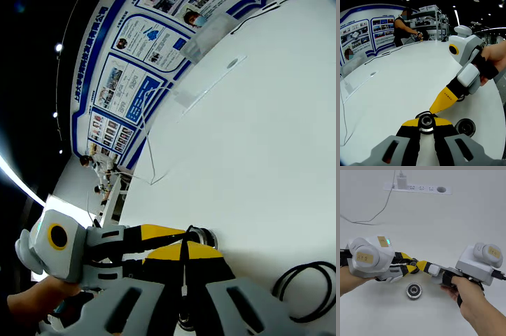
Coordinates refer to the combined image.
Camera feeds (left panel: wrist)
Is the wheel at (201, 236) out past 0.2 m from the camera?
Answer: No
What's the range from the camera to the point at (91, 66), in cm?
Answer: I'd estimate 178.1 cm.
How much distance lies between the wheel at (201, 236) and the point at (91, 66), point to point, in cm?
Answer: Best guess: 276.6 cm.
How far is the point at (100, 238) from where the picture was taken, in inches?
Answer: Roughly 5.9 in from the viewpoint.
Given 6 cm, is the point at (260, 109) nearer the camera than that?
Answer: No
